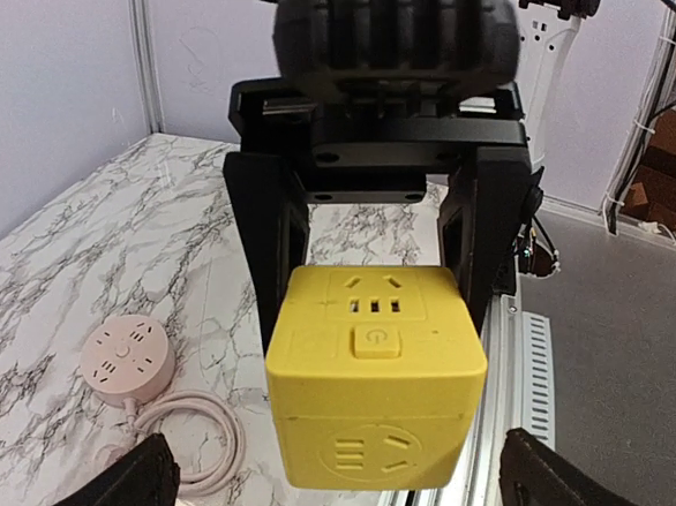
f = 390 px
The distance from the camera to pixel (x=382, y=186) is 5.6 inches.
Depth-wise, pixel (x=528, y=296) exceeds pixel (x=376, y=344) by 14.6 inches.
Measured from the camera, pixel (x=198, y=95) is 31.0 inches away.
